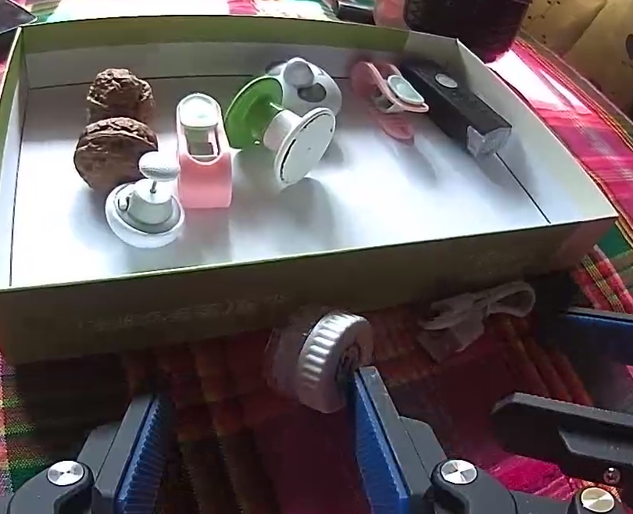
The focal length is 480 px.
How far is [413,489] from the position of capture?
7.6 centimetres

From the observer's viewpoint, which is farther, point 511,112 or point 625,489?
point 511,112

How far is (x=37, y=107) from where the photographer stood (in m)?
0.180

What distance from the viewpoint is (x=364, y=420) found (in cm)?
10.2

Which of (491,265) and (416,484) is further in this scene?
(491,265)

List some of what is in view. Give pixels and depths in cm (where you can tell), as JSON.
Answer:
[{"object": "black torch", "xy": [455, 102], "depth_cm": 23.2}, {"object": "bundled white cable", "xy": [474, 314]}, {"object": "green-and-white spool", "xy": [281, 126], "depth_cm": 17.1}, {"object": "shallow green box", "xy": [259, 287], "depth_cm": 12.2}, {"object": "pink holder", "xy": [203, 153], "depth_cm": 16.5}]

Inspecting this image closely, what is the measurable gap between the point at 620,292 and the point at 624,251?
4.0 centimetres

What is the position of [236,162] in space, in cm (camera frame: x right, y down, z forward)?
(-3.2, -3.8, 18.9)

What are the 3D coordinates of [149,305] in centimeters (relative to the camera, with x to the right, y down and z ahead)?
(-4.0, 1.2, 11.1)

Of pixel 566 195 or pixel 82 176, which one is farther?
pixel 566 195

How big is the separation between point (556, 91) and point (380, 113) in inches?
9.24

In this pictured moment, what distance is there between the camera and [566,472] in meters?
0.107

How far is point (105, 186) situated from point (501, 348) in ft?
0.499

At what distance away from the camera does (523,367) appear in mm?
165

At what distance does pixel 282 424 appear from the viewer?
128 millimetres

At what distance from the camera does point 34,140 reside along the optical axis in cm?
16.7

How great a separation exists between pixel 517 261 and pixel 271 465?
0.118 m

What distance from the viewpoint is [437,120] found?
0.247 metres
